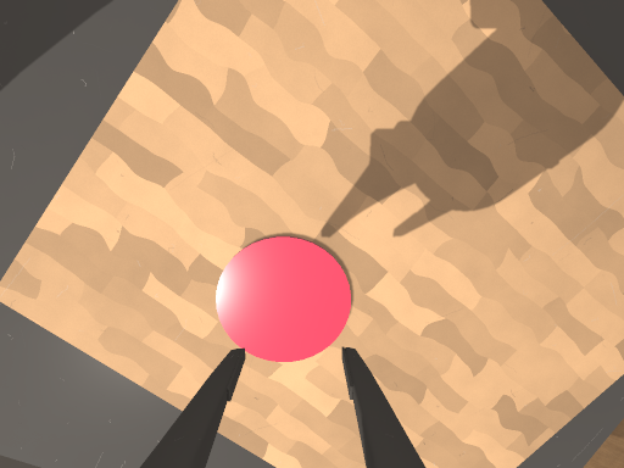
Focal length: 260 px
Query: Okay, the surface at 469,412 versus the coaster located at 283,299: which one's closer to the camera? Reply in plain English.
Result: That would be the coaster located at 283,299.
Query: I'm wondering how far the coaster located at 283,299 is from the surface at 330,224. Measure in m. Reply in plain English.
Result: Just about 0.059 metres.
Query: Is the surface at 23,200 less than 0.3 metres away from where the picture was taken?
Result: yes
Query: Which sits further from the lens, the surface at 514,54 or the surface at 475,388? Reply in plain English.
Result: It's the surface at 475,388.
